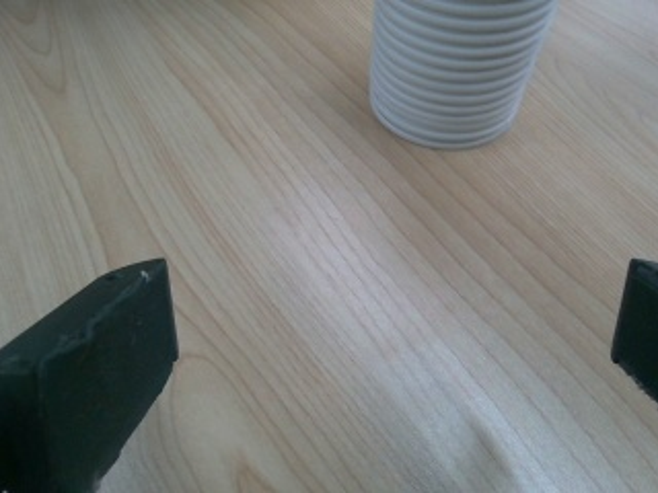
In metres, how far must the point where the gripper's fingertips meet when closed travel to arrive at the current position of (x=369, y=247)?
0.063

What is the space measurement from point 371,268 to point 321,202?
1.49 inches

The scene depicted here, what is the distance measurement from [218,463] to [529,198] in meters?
0.153

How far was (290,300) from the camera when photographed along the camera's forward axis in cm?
16.3

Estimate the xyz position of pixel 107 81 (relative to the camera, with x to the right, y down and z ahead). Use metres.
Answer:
(-0.117, -0.088, 0.242)

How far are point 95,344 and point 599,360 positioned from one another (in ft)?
0.490

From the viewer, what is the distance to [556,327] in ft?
0.499

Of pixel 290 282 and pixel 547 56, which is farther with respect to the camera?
pixel 547 56

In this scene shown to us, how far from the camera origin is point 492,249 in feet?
0.561

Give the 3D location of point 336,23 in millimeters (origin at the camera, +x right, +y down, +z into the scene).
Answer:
(5, -133, 265)

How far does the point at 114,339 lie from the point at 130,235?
0.124m

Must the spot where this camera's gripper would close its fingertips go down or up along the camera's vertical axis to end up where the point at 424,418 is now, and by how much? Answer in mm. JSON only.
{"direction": "down", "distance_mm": 47}

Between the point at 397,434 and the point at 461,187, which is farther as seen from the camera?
the point at 461,187

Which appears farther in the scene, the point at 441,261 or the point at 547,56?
the point at 547,56

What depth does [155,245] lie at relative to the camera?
7.09 inches

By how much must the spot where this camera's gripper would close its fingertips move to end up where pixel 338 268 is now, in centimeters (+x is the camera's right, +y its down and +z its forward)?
(-1.1, 0.2, 5.8)

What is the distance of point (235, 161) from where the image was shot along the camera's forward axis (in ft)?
0.670

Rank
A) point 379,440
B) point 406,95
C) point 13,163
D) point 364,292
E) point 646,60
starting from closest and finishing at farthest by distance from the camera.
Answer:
point 379,440 < point 364,292 < point 406,95 < point 13,163 < point 646,60

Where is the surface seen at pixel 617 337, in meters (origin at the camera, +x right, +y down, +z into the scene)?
(0.058, 0.018, 0.086)

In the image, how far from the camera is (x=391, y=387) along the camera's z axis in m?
0.144

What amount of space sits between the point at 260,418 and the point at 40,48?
25.1 cm

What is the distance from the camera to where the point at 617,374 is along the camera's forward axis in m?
0.142

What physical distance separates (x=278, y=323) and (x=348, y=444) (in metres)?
0.047

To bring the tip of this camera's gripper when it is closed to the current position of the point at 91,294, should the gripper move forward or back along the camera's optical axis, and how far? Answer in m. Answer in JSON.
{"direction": "back", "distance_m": 0.037}

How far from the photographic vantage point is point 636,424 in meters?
0.133

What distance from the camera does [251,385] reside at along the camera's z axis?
0.147 metres

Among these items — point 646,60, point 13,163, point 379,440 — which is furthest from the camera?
point 646,60
